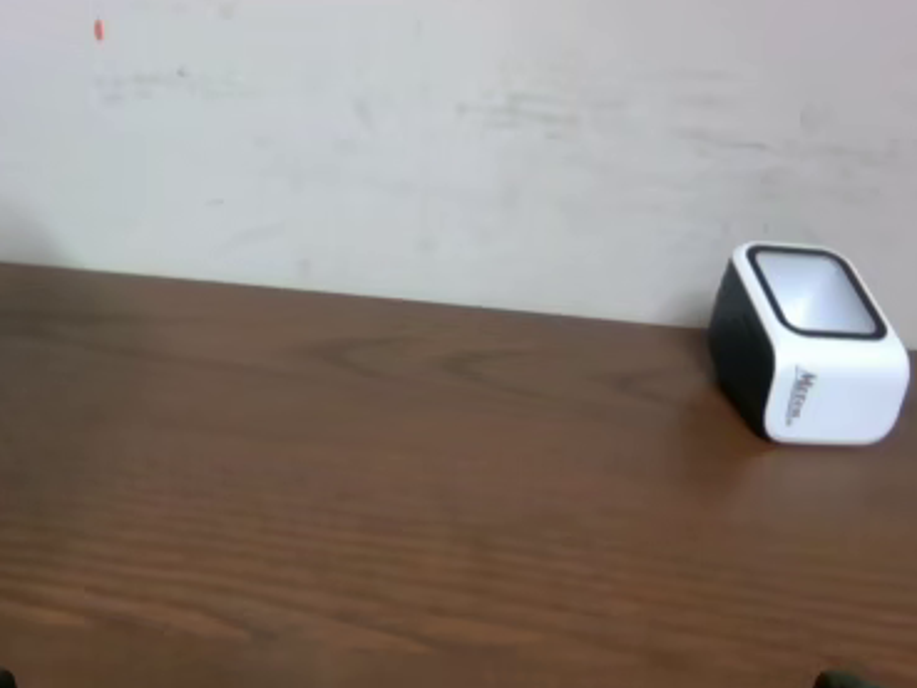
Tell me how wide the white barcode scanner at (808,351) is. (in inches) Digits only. 5
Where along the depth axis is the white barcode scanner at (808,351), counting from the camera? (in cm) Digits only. 47
